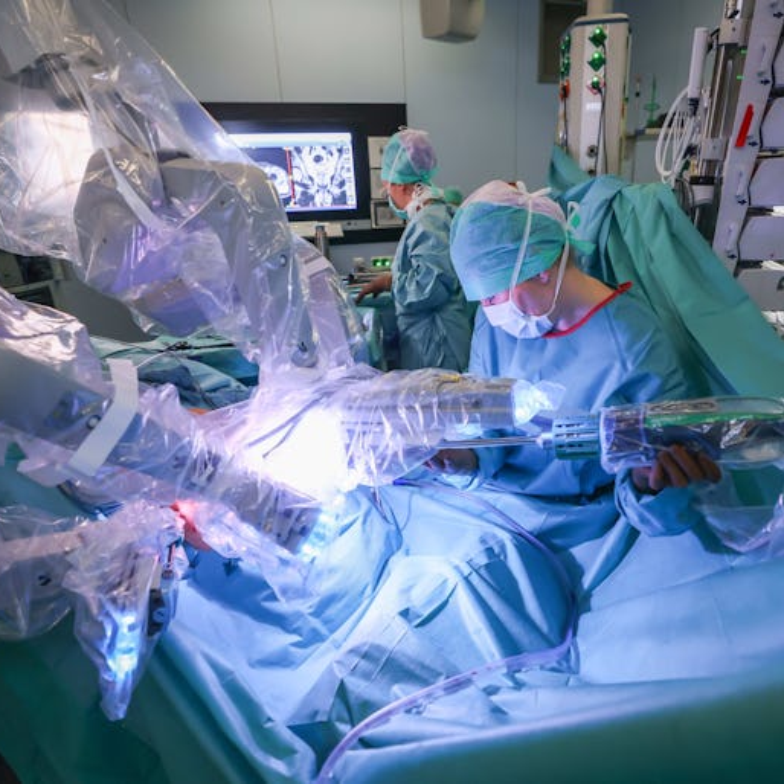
distance from the surgical face mask seen at (x=511, y=310) to the spot at pixel (x=20, y=212)	678 mm
d_depth(the spot at pixel (x=600, y=375), the spot at pixel (x=80, y=430))	413 mm
lens-to-spot at pixel (x=119, y=555) distance	613 mm
more distant of the surgical cap seen at (x=504, y=238) / the spot at pixel (x=20, y=212)	the surgical cap seen at (x=504, y=238)
the surgical cap seen at (x=504, y=238) distance from the spot at pixel (x=119, y=555)	668 mm
the surgical face mask seen at (x=511, y=310) z-depth	953 mm
